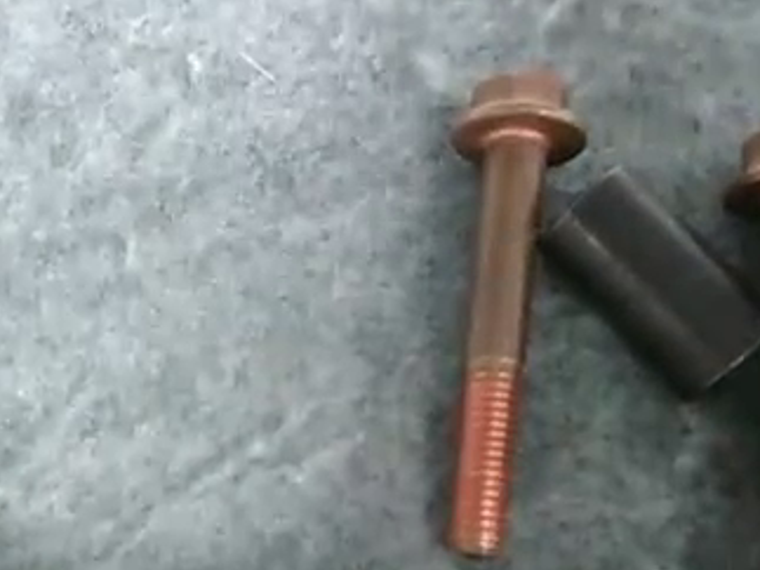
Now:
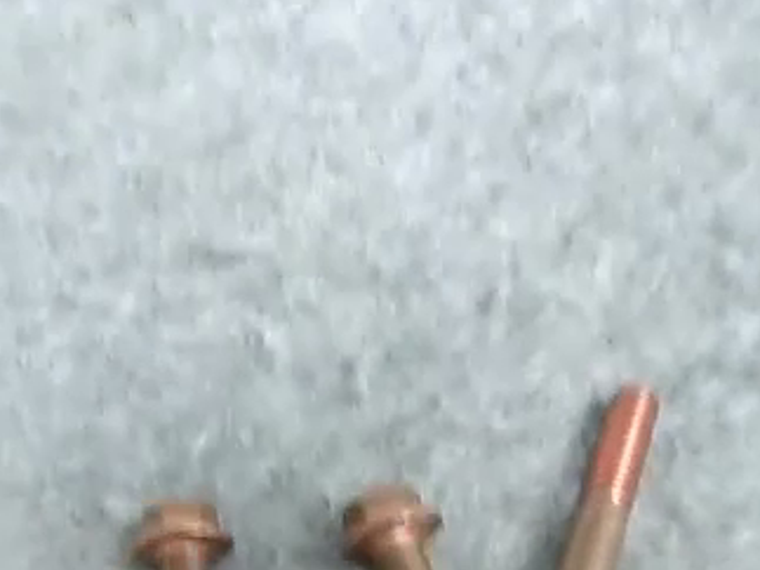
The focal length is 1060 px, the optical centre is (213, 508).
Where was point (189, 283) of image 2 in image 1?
out of view
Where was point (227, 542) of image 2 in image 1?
[577, 140]
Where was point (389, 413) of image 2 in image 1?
out of view
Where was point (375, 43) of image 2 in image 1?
out of view
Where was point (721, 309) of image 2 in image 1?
out of view
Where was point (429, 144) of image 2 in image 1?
out of view
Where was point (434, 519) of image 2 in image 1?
out of view
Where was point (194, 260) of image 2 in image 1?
out of view
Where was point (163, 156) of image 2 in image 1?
out of view
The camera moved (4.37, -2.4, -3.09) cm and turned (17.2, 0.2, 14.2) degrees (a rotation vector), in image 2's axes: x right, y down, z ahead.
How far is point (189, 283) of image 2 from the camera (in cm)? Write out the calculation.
Match in image 1: out of view, so can't triangulate
Estimated depth ~ 24.9 cm
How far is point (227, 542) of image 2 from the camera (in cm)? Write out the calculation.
Match in image 1: (577, 140)
Lens distortion: small
With the camera's turn undone = (577, 140) rotated by (-17.2, -0.2, -14.2) degrees = (492, 398)
Shift in x = 492 - 227 = 265 px
Pixels from centre = 492 - 213 = 279 px
Depth = (focal length * move right - pixels from centre * move ahead) / shift = (1060 * 4.37 - 279 * (-3.09)) / 265 = (4632.2 - (-862.11)) / 265 = 5494.31 / 265 = 20.7 cm
